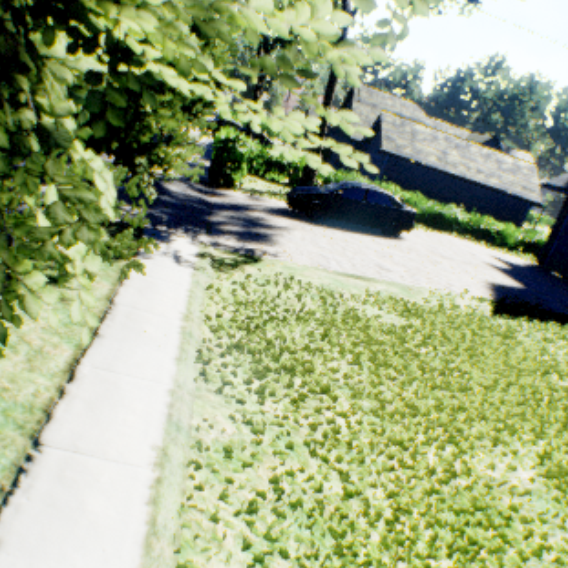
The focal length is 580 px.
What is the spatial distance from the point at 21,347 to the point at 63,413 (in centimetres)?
144

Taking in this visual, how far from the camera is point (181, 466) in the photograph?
5982 mm

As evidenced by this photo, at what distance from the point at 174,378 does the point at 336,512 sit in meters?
2.75

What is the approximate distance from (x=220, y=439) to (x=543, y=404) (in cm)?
623

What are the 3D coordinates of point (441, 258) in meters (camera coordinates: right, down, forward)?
(5.44, -0.84, 20.32)

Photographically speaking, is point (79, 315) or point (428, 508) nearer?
point (79, 315)

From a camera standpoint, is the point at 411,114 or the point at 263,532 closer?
the point at 263,532

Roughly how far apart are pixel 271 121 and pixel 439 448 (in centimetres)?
706

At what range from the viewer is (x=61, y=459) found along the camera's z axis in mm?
5432

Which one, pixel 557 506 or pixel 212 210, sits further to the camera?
pixel 212 210

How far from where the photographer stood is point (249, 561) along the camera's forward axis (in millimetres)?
5074

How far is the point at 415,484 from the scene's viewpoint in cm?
694

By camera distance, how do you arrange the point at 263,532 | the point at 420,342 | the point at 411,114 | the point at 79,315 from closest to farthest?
the point at 79,315 < the point at 263,532 < the point at 420,342 < the point at 411,114

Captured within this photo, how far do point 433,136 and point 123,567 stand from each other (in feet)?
124

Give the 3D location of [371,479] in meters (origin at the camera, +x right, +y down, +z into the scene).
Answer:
(1.05, 2.35, 6.90)

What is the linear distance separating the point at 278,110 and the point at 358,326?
33.2 ft

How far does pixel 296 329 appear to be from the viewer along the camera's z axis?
11.1m

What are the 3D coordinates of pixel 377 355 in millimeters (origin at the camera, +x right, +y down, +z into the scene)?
(1667, 1298, 10424)

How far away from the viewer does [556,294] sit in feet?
63.7

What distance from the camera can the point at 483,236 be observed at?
35.2 m

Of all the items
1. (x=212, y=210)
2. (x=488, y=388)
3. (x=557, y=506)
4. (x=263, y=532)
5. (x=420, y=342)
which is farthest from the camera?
(x=212, y=210)

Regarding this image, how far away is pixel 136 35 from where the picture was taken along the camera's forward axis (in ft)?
5.27

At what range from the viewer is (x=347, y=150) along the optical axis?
1.73 metres
